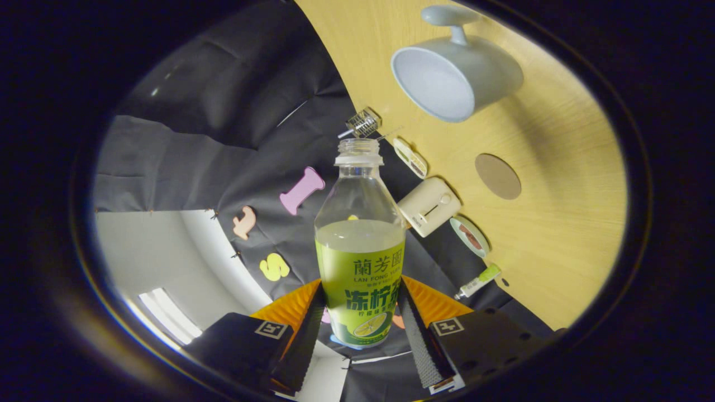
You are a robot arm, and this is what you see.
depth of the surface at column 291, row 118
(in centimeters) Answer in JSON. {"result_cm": 90.1}
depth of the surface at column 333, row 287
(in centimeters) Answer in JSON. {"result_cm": 10.1}
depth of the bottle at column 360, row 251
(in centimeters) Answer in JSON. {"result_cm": 9.2}
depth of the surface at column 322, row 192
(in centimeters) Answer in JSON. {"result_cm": 90.0}
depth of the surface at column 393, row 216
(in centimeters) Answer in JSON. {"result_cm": 10.4}
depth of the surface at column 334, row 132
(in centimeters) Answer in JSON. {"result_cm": 84.7}
